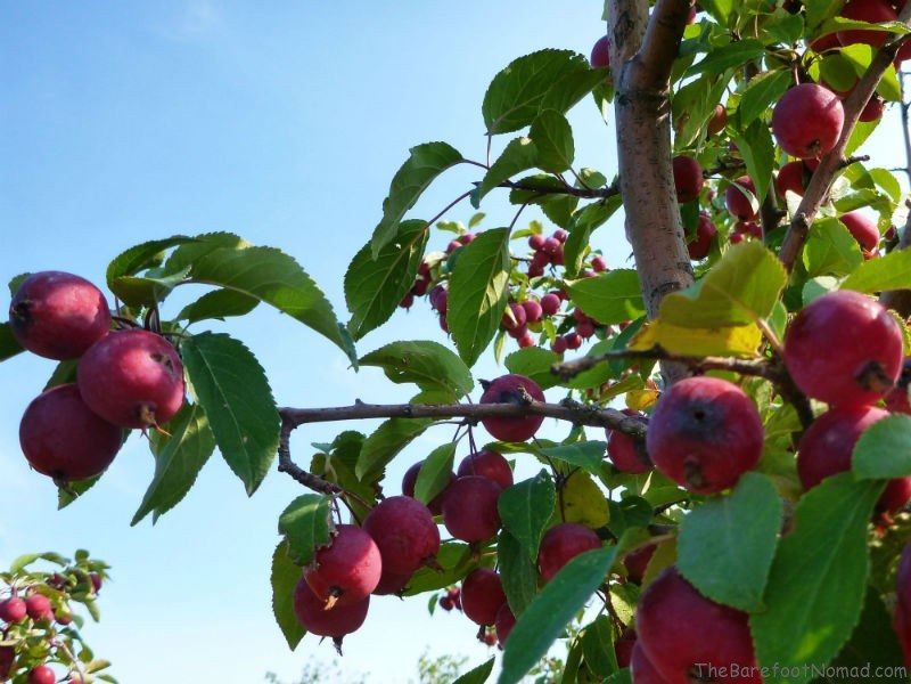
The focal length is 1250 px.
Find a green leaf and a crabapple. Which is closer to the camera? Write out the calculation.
Green leaf: pixel (273, 286), depth ≈ 48.8 cm
Crabapple: pixel (705, 434), depth ≈ 35.3 cm
Comparison: 35.3 < 48.8
Closer to the camera: crabapple
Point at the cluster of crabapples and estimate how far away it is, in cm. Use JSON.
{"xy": [100, 383], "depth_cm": 44.0}
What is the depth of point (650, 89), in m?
0.557
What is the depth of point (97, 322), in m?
0.465
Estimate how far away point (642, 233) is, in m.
0.552
